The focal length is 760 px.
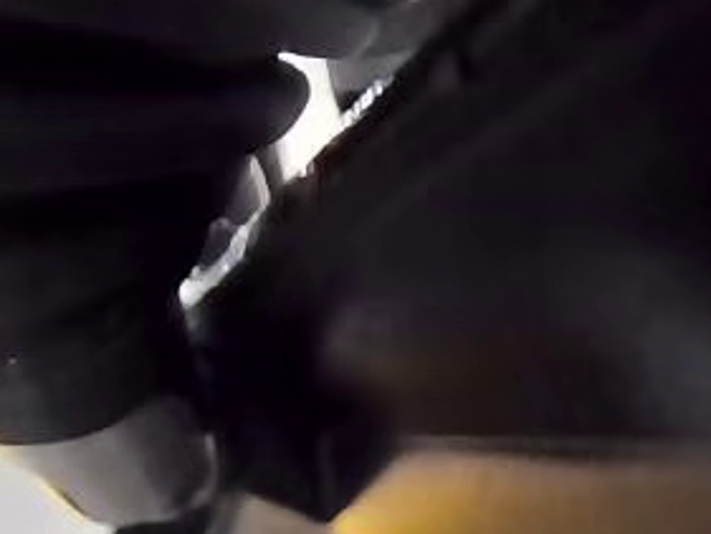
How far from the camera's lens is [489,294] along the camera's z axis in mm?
61

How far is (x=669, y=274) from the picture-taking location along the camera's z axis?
0.047 meters

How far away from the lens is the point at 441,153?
6.2 cm

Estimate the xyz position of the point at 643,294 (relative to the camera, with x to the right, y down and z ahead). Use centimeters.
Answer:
(1.8, 0.2, 4.8)

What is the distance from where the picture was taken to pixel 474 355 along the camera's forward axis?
6.3 cm

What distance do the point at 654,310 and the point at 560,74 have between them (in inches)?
0.75

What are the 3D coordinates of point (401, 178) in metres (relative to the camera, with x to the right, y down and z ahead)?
(0.004, -0.007, 0.064)

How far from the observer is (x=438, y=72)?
6.0 centimetres

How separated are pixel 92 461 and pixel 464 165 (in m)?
0.046

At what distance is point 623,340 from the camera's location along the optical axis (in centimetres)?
4.9

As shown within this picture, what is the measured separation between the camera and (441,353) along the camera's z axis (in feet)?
0.213

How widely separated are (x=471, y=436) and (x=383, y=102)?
29 mm

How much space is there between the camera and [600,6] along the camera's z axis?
0.054 m

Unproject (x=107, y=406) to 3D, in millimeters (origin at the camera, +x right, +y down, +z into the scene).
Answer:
(-22, 13, 69)

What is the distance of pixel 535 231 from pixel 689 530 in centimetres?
2.4

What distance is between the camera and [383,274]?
6.7 cm
